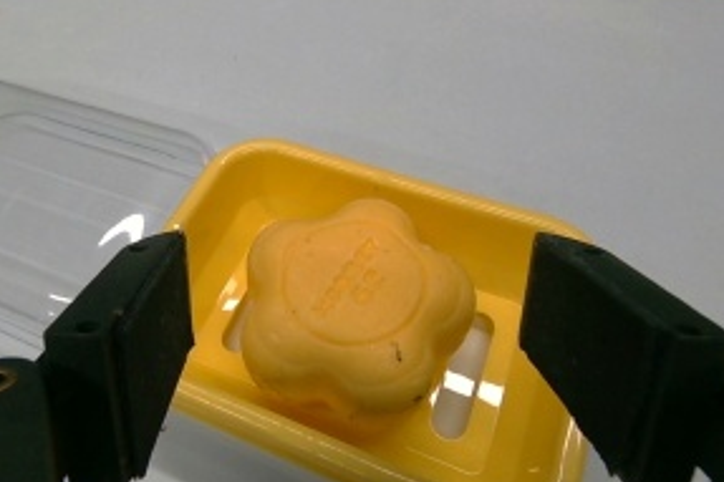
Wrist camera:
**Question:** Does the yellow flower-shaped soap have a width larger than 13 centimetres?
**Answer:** No.

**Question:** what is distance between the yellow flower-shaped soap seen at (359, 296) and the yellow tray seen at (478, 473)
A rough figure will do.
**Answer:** Around 6 centimetres.

